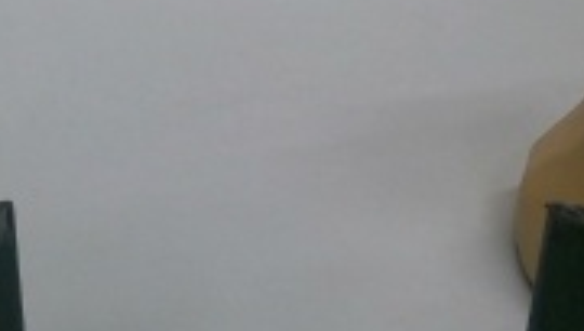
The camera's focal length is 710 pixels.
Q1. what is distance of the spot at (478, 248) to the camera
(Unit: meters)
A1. 0.214 m

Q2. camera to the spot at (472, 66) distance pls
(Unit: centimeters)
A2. 28.3 cm

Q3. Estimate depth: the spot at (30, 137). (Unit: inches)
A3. 8.2 in

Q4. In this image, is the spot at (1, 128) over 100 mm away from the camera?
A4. yes

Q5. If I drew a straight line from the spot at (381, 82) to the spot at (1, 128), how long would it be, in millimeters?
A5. 134 mm

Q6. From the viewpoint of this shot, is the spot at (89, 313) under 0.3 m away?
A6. yes

